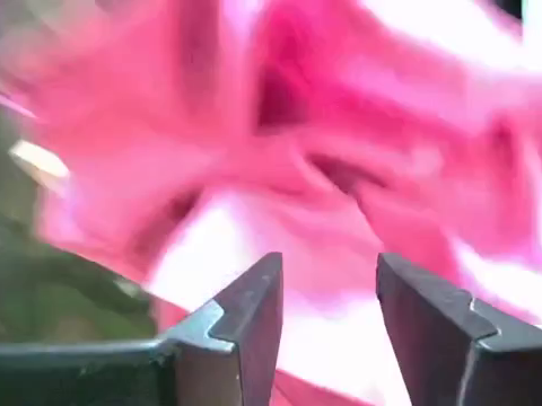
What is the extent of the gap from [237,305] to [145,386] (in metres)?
0.04

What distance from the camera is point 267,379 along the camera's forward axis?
0.268ft

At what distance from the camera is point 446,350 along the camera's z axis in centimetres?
6.4

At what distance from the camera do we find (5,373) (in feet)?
0.12

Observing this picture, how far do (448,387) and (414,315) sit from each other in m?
0.02

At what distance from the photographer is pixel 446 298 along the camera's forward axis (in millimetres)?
71

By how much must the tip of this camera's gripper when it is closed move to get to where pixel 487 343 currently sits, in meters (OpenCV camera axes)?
(0.015, 0.004, -0.053)

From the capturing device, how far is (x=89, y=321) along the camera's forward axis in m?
0.25

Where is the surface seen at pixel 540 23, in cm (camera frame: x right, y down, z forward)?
(14.7, -9.9, 18.7)

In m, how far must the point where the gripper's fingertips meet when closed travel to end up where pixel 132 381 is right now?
0.08

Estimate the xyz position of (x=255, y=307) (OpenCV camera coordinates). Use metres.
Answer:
(-0.003, 0.020, 0.070)

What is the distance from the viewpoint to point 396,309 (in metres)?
0.09

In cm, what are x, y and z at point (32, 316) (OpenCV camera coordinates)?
(-15.6, 7.4, 25.0)

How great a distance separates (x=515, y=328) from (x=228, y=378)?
4.8cm

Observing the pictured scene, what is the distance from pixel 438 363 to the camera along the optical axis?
0.221ft

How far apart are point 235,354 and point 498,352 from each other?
39 mm

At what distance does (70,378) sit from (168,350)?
0.034 feet

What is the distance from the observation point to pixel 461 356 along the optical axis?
0.06 m

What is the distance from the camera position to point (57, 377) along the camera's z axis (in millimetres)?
37
